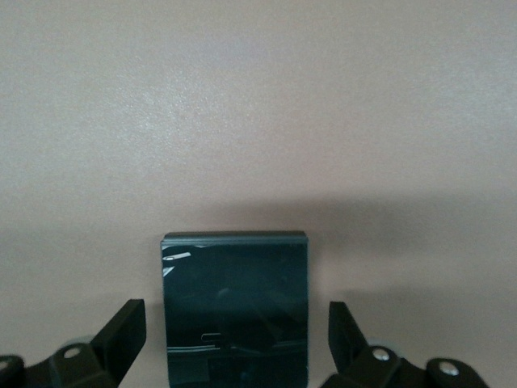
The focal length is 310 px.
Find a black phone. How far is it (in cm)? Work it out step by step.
Position in the image: (234, 271)
Opposite edges: (165, 309), (308, 309)
Size in pixels = 308 - 165 = 143 px
Real size ≈ 7.1 cm
Distance from the camera = focal length * real size / size in pixels = 310 * 7.1 / 143 = 15.4 cm
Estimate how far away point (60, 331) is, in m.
0.171
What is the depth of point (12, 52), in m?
0.162
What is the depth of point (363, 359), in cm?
10.2
